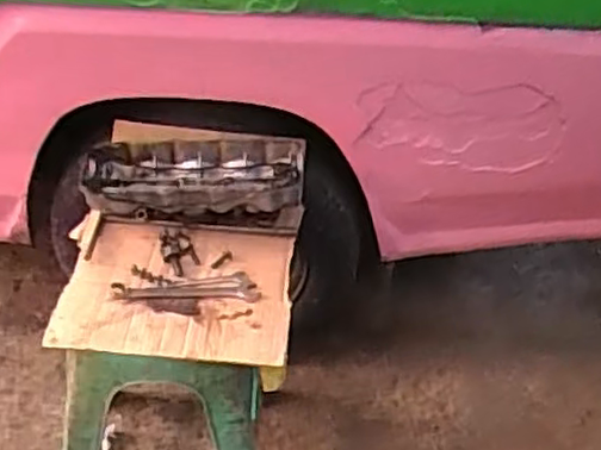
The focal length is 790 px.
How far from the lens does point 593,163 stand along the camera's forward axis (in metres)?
1.20

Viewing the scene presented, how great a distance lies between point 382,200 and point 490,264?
60.0cm

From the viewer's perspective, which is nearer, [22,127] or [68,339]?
[68,339]

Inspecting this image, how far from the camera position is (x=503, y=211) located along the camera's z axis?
1.29 m

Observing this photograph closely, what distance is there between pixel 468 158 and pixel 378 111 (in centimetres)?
16.2

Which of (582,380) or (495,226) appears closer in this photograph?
(495,226)

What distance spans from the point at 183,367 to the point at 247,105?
15.53 inches

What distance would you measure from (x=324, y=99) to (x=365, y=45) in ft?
0.33

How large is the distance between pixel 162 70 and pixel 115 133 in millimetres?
158

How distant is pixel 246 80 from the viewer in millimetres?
1138

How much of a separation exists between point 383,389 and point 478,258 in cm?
41.7

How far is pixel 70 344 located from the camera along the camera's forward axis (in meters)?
1.02

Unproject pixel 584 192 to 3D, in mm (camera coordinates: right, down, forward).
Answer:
(456, -53, 1251)

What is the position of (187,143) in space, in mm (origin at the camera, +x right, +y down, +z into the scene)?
(-174, -126, 1229)

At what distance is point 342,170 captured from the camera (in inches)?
50.42

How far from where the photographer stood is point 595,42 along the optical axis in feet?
3.49

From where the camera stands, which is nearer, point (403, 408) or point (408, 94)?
point (408, 94)

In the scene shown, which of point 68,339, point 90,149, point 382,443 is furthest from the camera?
point 382,443

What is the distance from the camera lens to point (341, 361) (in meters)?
1.57

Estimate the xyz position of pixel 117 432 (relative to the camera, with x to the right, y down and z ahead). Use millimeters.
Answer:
(-328, 374, 1433)

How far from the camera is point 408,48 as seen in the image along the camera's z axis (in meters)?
1.10

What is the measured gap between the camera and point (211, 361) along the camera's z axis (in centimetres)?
101.9

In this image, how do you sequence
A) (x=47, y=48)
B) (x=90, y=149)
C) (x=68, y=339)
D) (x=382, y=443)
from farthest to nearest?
(x=382, y=443) → (x=90, y=149) → (x=47, y=48) → (x=68, y=339)
